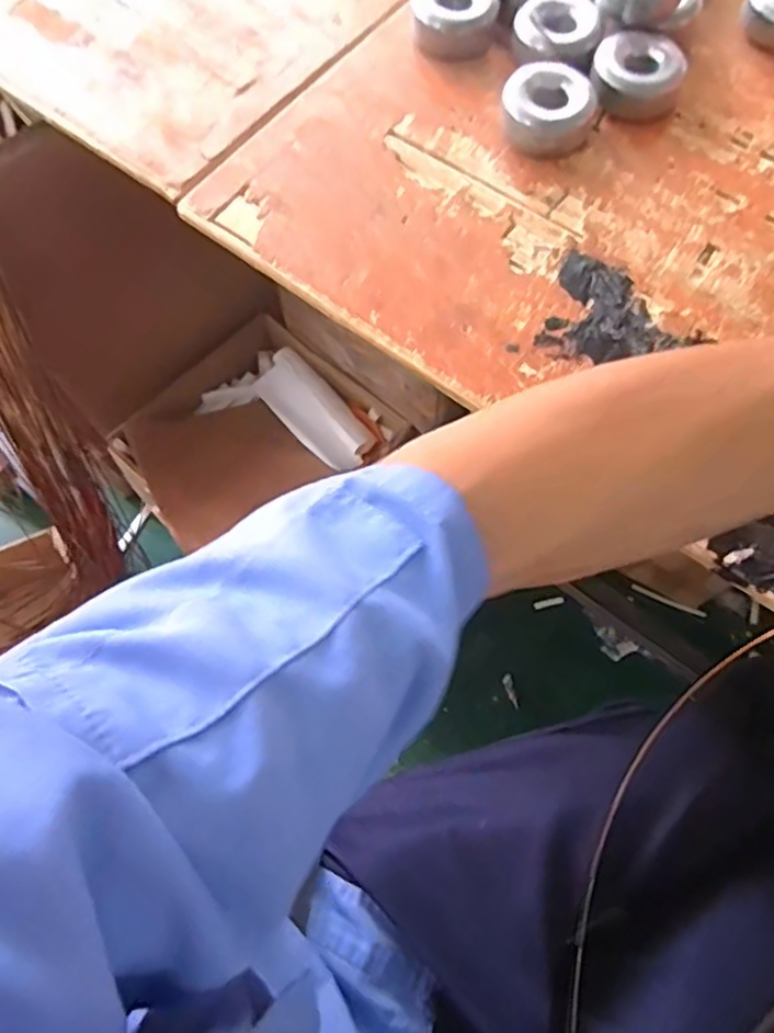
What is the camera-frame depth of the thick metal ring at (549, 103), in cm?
55.0
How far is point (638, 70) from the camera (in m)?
0.548
